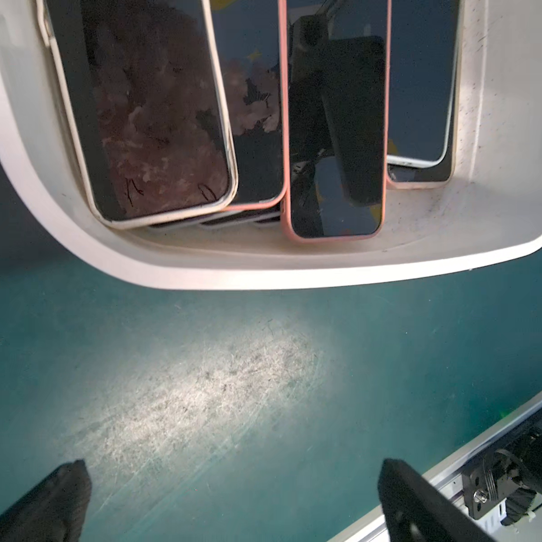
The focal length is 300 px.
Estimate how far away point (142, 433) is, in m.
0.212
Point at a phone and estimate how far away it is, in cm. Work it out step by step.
Position in the image: (133, 51)
Opposite edges: (66, 116), (224, 90)
Size in pixels = √((224 - 66)² + (116 - 90)²) = 160 px
Actual size ≈ 7.5 cm
Distance from the camera = focal length × actual size / size in pixels = 300 × 7.5 / 160 = 14.1 cm
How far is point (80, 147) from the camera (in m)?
0.143
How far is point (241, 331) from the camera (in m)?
0.226
